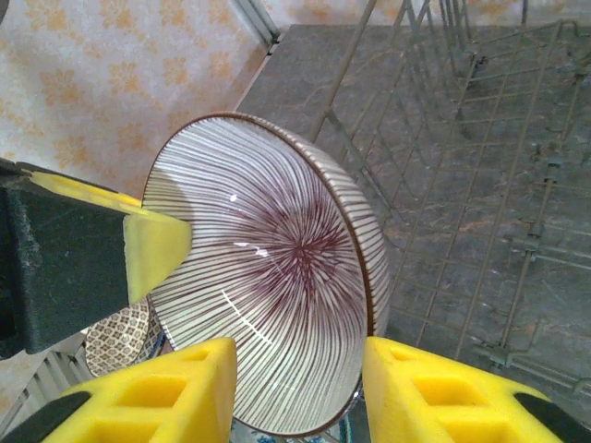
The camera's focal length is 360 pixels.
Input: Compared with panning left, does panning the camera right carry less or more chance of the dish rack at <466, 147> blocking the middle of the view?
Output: More.
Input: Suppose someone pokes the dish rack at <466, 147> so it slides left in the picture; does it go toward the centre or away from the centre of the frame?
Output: Toward the centre.
